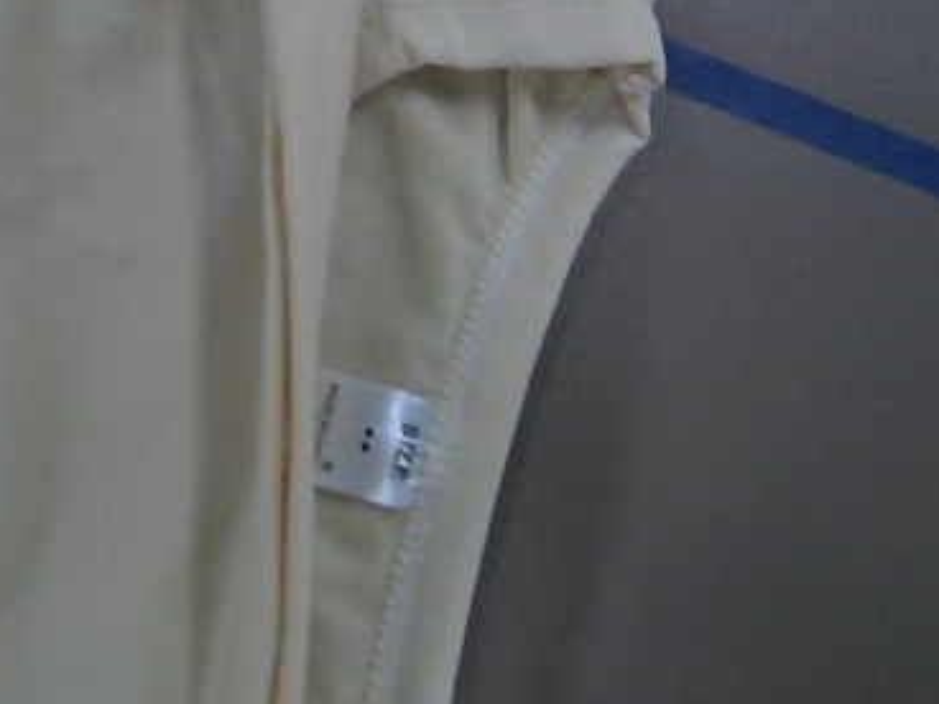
estimated width of the small white neck label ... 1.9 centimeters.
measured depth of the small white neck label ... 21.4 centimeters.
